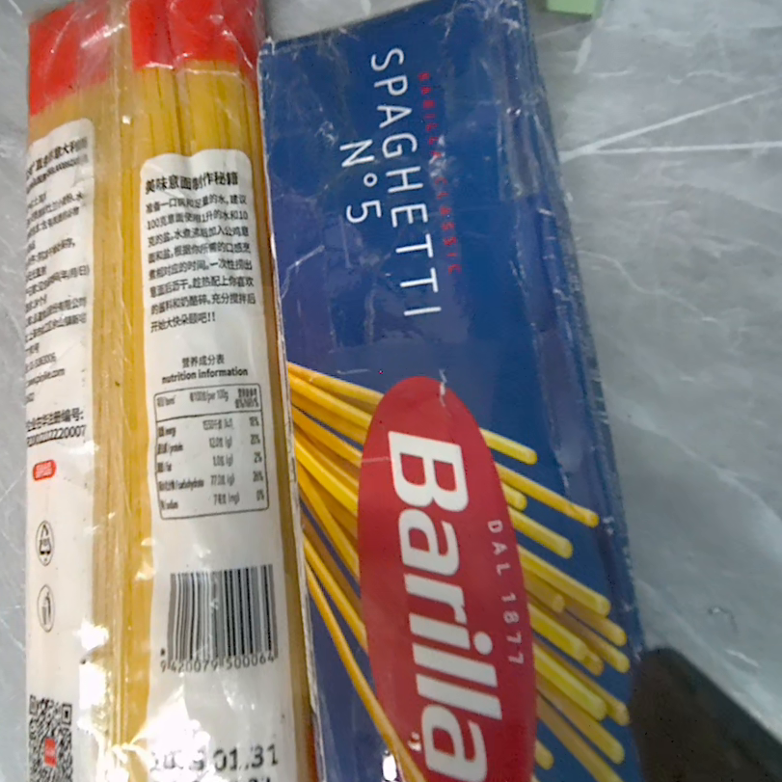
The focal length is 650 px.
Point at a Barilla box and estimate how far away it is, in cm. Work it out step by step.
Position in the image: (464, 549)
Opposite edges: (297, 477), (609, 441)
Span in the image = √((609 − 297)² + (477 − 441)²) = 314 px
Actual span ≈ 6.8 cm
Distance = focal length × actual span ÷ span in the image = 650 × 6.8 ÷ 314 = 14.1 cm
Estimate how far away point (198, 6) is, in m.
0.198
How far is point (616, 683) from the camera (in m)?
0.126
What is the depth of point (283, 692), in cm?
15.2
